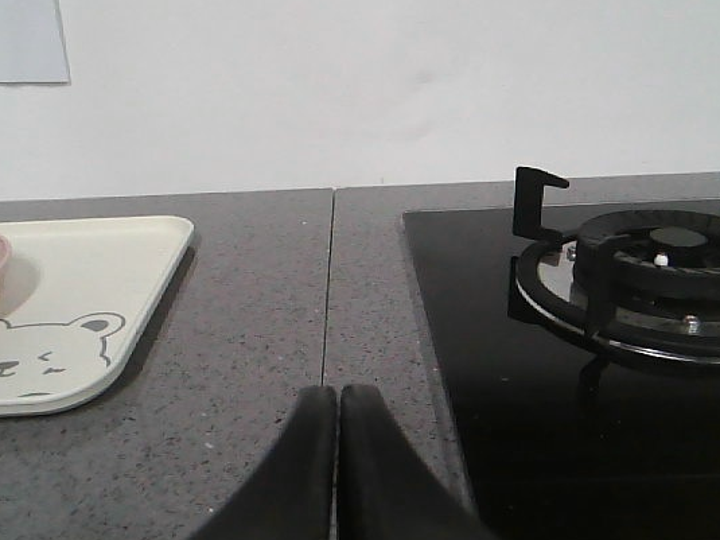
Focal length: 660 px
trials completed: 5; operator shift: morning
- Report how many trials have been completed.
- 5 trials have been completed.
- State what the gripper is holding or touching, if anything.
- The gripper doesn't appear to be holding anything.
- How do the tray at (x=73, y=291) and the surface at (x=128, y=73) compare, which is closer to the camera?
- Between the tray at (x=73, y=291) and the surface at (x=128, y=73), the lens is nearest to the tray at (x=73, y=291).
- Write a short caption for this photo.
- Kitchen counter beside a stove
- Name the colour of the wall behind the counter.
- White
